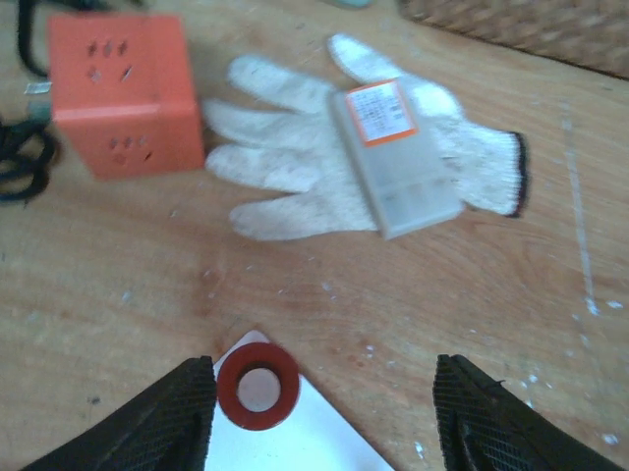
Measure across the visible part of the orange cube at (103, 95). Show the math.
True size ~ 5.8 cm
Opposite edges: (52, 99), (193, 89)
Apparent size = sqrt((193 - 52)**2 + (99 - 89)**2) = 141 px
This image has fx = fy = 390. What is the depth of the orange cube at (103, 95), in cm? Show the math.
Depth = focal length * true size / apparent size = 390 * 5.8 / 141 = 16.0 cm
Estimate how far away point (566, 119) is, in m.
0.304
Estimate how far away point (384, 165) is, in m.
0.226
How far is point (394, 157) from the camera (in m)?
0.228
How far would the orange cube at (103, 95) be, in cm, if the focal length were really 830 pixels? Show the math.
Depth = focal length * true size / apparent size = 830 * 5.8 / 141 = 34.1 cm
